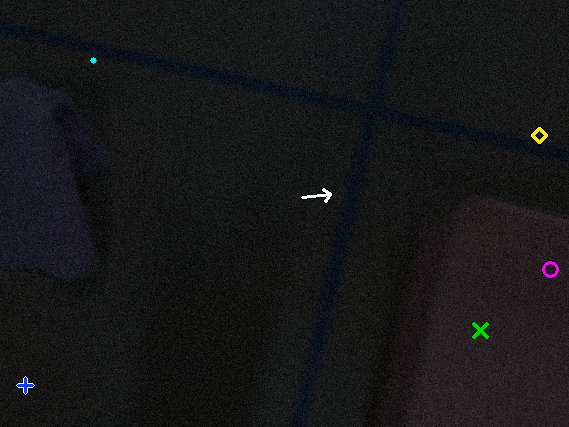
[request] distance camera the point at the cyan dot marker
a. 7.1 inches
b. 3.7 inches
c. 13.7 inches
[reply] c
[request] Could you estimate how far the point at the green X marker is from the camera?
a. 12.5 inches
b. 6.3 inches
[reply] a
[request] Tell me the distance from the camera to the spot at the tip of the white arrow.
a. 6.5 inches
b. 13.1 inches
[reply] b
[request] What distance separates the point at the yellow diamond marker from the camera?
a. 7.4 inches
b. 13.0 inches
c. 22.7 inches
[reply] b
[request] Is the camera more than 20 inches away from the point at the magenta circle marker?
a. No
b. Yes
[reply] a
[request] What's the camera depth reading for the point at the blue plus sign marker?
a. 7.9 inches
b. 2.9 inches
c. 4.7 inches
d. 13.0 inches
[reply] d
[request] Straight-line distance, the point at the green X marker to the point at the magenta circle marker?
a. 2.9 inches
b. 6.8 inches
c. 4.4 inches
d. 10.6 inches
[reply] a
